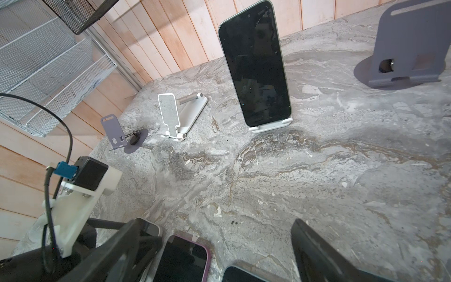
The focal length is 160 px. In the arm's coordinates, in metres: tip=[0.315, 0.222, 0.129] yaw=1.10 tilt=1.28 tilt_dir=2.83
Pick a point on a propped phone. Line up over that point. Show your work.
Propped phone: pixel (255, 64)
Where the gripper would land: (263, 259)
Gap right in the picture ≈ 0.059 m (as if seen from straight overhead; perspective puts the point's pixel left of the landing spot)
Gap up in the picture ≈ 0.187 m
Picture right, in the arm's axes = (cos(yaw), sin(yaw)) = (cos(1.10), sin(1.10)) = (0.454, 0.891)
Picture up, in the arm's axes = (-sin(yaw), cos(yaw)) = (-0.891, 0.454)
Move = gap right × picture right + gap up × picture up = 0.059 × (0.454, 0.891) + 0.187 × (-0.891, 0.454) = (-0.140, 0.137) m
Goal = tip + move = (0.315, 0.222) + (-0.140, 0.137) = (0.175, 0.359) m
Length of the move = √((-0.140)² + 0.137²) = 0.196 m
Already lined up (within 0.02 m)? 0.196 ≥ 0.02, so no
